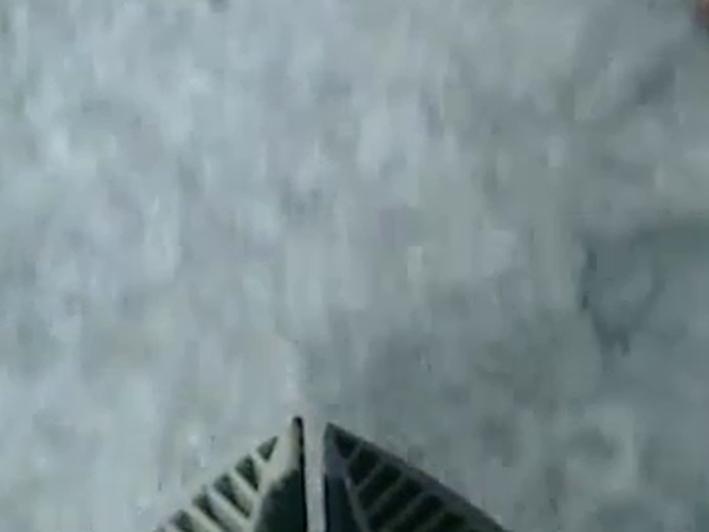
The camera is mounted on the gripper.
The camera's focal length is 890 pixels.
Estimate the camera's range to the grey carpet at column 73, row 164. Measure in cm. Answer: Approximately 14.5cm.
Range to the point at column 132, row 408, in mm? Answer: Approximately 141mm.
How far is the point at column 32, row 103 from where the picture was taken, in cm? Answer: I'd estimate 14.6cm.
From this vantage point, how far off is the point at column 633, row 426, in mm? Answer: It's about 137mm away.
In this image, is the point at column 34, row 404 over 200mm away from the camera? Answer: Nope.
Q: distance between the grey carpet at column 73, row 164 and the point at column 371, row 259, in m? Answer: 0.049m
